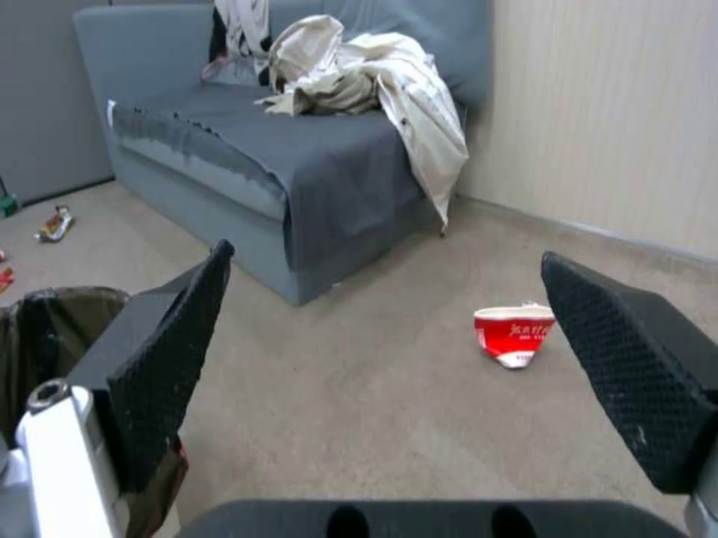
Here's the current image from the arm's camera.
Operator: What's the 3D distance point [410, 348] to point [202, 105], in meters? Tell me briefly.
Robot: The Euclidean distance from point [410, 348] to point [202, 105] measures 0.923 meters.
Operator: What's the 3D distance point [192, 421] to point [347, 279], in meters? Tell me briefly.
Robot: The Euclidean distance from point [192, 421] to point [347, 279] measures 0.451 meters.
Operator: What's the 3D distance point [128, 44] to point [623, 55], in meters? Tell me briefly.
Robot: The Euclidean distance from point [128, 44] to point [623, 55] measures 1.749 meters.
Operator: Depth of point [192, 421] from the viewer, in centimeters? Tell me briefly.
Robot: The estimated depth of point [192, 421] from the camera is 63.9 centimeters.
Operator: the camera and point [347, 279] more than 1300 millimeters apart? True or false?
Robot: False
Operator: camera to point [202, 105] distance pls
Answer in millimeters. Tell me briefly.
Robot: The distance between the lens and point [202, 105] is 1187 millimeters.
